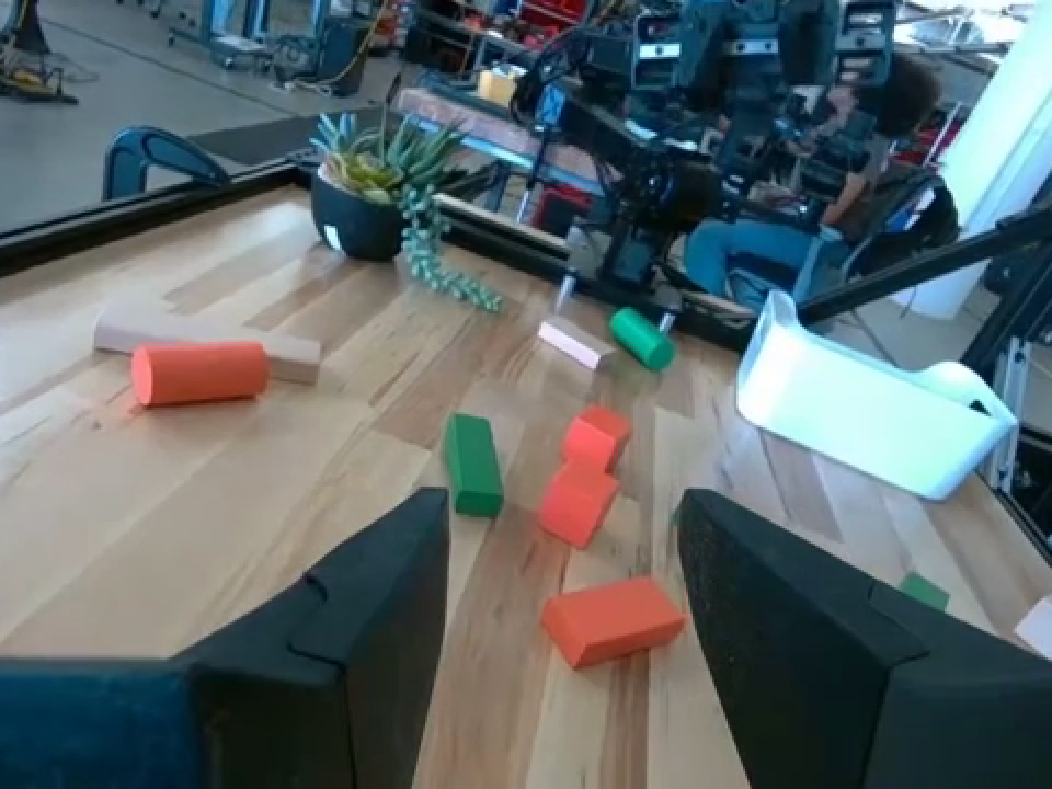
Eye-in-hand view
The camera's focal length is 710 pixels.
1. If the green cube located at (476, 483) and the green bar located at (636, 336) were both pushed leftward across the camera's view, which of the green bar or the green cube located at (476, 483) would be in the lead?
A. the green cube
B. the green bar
A
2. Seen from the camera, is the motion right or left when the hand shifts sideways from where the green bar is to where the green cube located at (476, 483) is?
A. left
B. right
A
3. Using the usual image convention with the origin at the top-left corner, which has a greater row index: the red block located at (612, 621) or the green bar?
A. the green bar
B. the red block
B
